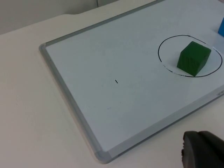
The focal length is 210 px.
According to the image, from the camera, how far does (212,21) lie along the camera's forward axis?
2.076 feet

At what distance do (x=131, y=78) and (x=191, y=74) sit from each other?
5.48 inches

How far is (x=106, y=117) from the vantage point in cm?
44.5

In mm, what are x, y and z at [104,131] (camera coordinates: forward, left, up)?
(424, 19, -87)

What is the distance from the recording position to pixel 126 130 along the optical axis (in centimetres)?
42.3

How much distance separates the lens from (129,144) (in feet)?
1.325

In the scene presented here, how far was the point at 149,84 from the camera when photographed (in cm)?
49.3

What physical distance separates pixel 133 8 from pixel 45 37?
0.297 metres

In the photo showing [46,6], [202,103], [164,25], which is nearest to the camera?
[202,103]

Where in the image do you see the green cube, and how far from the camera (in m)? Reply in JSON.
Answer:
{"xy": [193, 58], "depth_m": 0.471}

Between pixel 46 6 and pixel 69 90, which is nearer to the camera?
pixel 69 90

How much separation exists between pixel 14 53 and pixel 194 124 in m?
0.496

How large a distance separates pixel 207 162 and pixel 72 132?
1.213 ft

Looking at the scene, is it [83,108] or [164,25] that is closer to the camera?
[83,108]

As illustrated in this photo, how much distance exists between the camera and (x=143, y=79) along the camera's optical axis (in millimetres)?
504

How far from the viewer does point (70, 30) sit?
65.6cm

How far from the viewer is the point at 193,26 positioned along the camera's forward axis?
2.040 feet

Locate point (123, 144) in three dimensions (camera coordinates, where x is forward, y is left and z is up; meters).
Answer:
(0.404, -0.020, -0.106)
